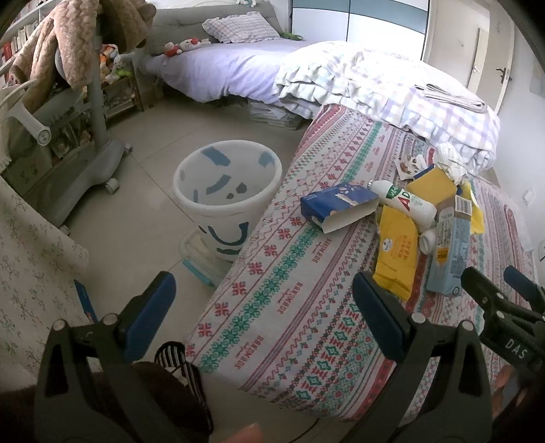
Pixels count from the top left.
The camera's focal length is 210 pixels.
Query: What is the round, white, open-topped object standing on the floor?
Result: It is a white bin with dark curved markings on it.
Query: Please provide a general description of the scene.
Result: The photo shows a bedroom with a bed at the back and a tiled floor. In the foreground, a table with a red, green and white patterned cloth holds several packaged items, and a white bin stands on the floor beside it. Black gripper parts are visible along the lower edge and right side of the view.
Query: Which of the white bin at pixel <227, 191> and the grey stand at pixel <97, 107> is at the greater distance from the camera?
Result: the grey stand
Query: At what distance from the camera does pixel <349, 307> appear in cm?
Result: around 20 centimetres
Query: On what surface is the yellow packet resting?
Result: The yellow packet is resting on a table covered with a patterned cloth.
